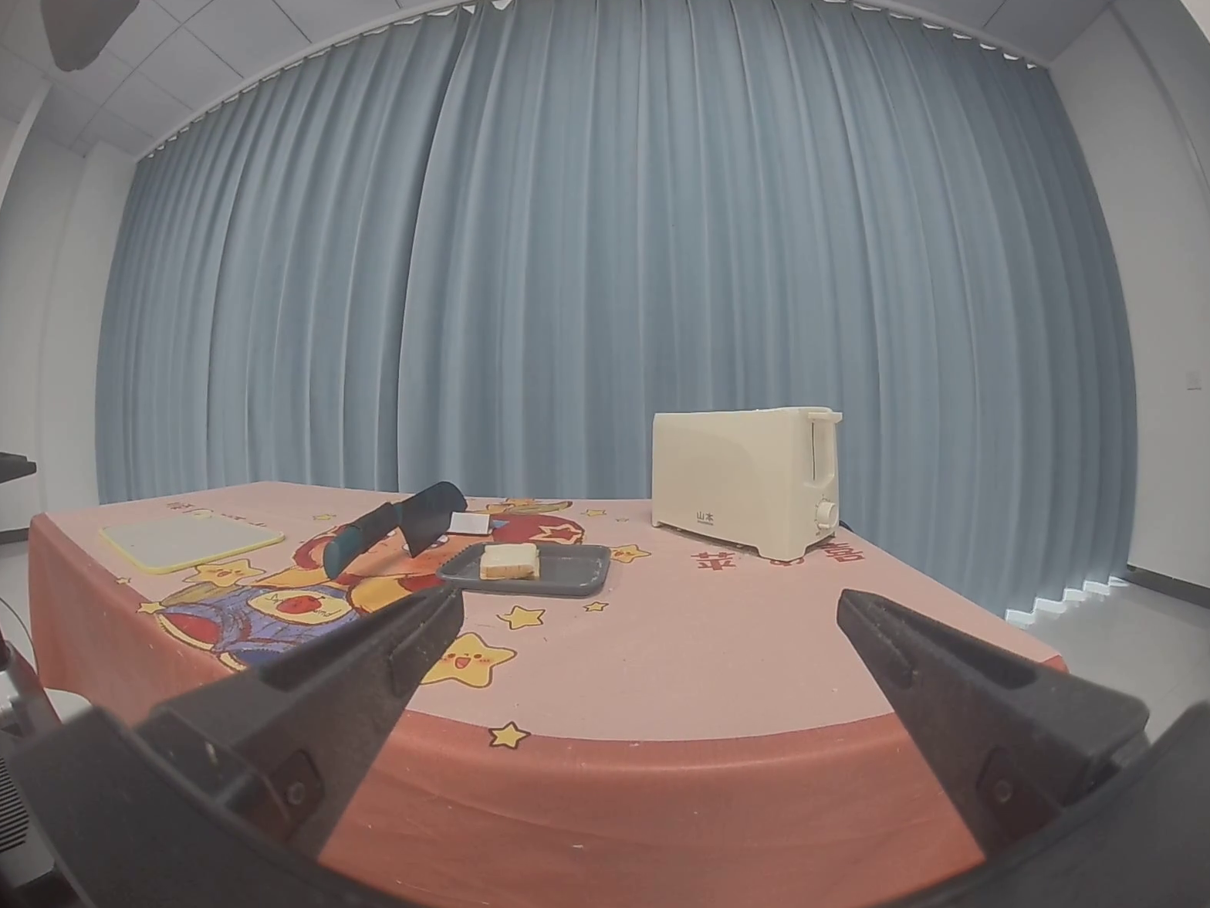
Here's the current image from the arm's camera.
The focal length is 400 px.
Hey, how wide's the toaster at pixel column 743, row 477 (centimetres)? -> Maybe 14.7 cm.
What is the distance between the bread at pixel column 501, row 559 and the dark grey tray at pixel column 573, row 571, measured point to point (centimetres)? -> approx 6.9 cm
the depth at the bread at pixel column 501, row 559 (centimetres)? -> About 33.8 cm from the camera.
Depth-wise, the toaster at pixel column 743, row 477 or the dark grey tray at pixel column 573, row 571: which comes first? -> The nearer one is the dark grey tray.
